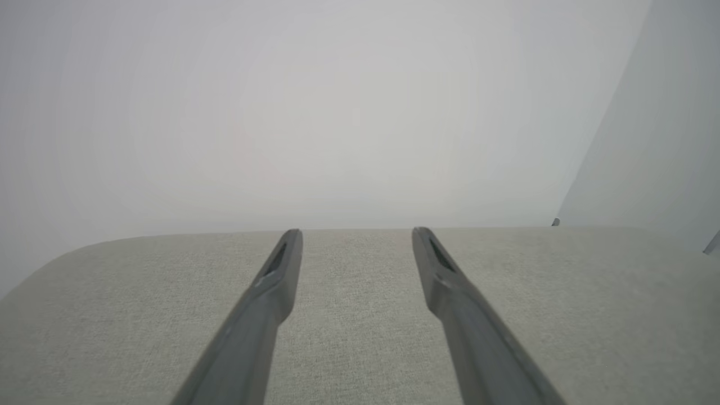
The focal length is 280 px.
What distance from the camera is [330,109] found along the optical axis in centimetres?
47.8

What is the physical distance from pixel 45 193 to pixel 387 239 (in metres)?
0.572

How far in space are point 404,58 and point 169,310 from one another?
1.553 feet

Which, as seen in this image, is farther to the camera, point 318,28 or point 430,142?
point 430,142

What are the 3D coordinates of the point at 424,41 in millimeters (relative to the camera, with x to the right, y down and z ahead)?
(113, -249, 455)

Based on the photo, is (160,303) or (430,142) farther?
(430,142)

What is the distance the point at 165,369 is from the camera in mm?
209

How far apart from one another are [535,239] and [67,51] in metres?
0.757

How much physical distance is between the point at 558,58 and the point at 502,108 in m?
0.136

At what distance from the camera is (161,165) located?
460mm

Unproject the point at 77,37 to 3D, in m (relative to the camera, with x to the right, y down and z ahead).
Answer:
(-0.389, -0.215, 0.363)

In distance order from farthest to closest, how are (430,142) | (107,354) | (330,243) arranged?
(430,142) > (330,243) > (107,354)

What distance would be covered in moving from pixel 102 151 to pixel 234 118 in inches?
8.57

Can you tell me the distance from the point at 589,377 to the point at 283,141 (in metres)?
0.490

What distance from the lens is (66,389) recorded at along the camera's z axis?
19.0cm

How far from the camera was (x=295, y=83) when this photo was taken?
0.447m

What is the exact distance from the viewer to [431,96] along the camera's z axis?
0.504 metres

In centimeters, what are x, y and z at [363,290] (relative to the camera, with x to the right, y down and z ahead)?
(0.6, 10.8, 30.2)

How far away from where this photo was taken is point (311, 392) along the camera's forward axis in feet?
0.666

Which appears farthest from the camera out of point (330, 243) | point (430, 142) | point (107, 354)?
point (430, 142)

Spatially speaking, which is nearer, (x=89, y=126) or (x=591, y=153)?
(x=89, y=126)

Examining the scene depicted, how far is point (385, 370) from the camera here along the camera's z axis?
0.222 m

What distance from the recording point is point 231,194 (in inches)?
19.86
